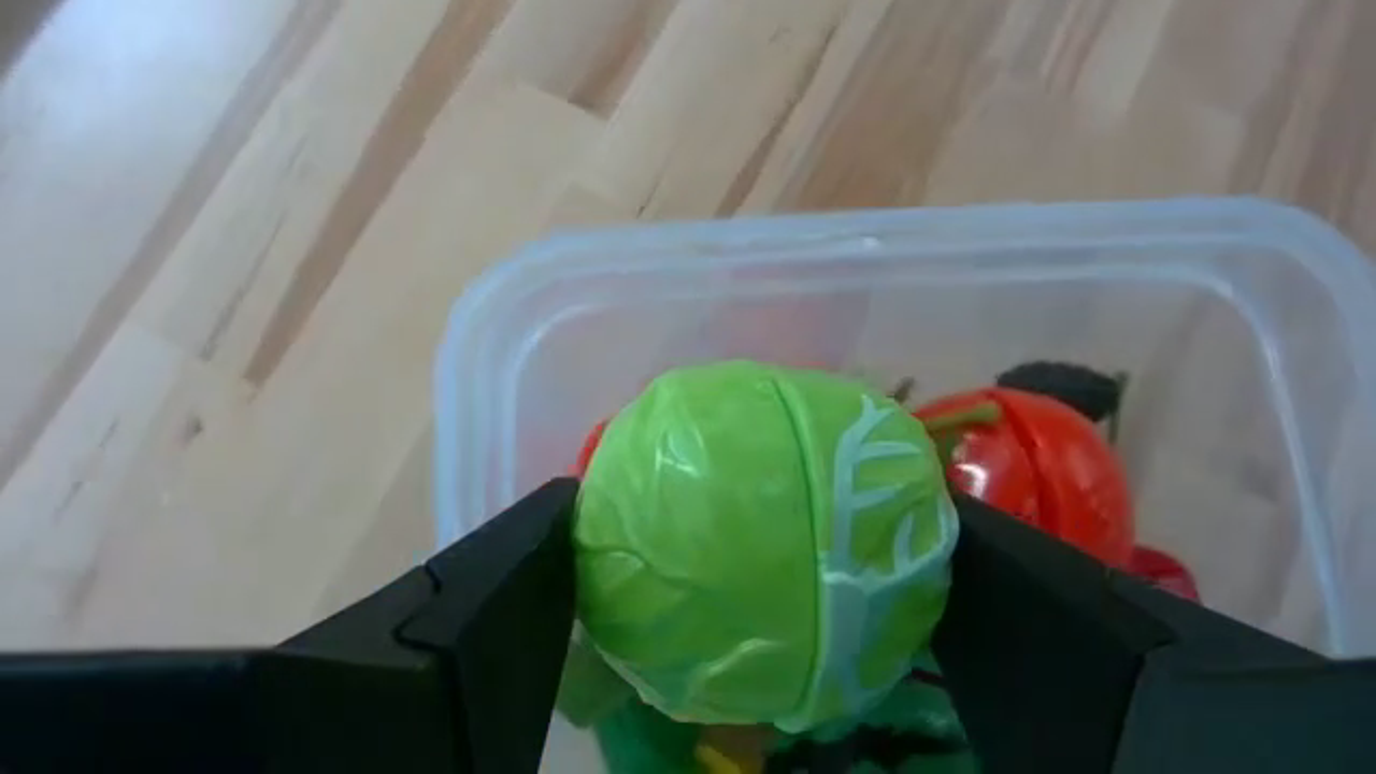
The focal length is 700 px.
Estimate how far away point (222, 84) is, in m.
0.201
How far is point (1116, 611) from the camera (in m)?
0.065
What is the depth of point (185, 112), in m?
0.199
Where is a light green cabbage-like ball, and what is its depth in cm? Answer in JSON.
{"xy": [766, 547], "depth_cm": 8.3}
